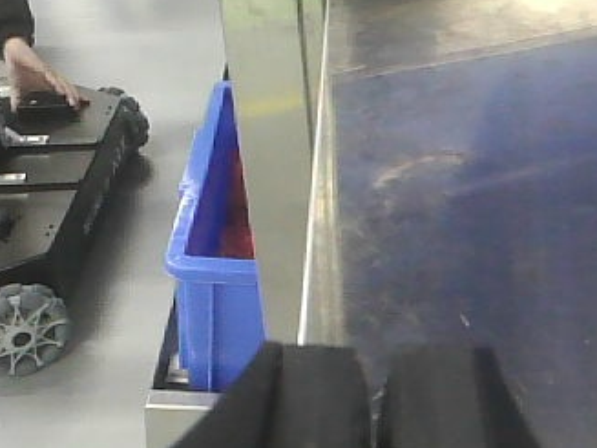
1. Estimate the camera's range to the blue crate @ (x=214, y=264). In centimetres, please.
103.7 centimetres
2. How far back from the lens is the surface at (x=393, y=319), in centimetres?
30.1 centimetres
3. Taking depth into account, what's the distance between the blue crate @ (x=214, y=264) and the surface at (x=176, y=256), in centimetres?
4.4 centimetres
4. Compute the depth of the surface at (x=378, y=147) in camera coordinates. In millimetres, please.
396 millimetres
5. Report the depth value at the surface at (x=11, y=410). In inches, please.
54.6 inches
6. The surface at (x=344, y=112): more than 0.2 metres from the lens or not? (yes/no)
yes
